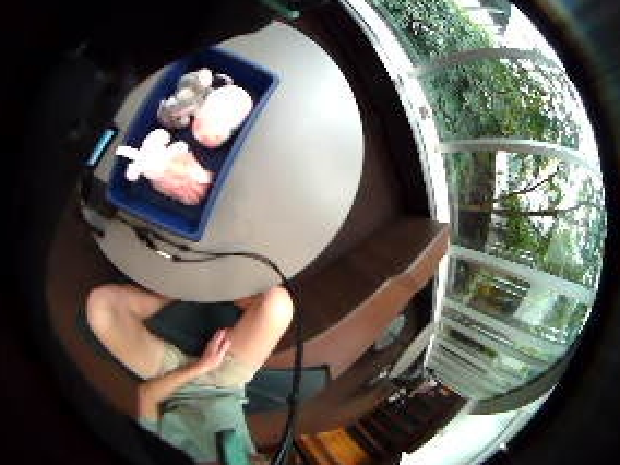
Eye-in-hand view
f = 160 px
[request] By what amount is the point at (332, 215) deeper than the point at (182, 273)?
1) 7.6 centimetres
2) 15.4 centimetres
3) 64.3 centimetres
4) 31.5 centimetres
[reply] 2)
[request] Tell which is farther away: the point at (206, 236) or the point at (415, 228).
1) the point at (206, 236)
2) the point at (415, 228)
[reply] 2)
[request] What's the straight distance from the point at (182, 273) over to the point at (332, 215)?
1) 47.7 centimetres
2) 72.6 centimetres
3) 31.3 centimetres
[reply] 1)
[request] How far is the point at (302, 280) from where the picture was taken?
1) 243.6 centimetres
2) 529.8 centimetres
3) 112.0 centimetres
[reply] 3)
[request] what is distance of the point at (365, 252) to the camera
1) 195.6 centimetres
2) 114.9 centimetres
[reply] 2)
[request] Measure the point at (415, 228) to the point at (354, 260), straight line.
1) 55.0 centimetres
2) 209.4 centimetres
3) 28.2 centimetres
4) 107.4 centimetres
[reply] 1)
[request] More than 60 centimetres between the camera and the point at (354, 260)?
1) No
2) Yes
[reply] 2)
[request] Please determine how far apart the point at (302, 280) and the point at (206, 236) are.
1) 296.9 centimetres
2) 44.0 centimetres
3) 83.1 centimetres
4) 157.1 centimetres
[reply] 3)
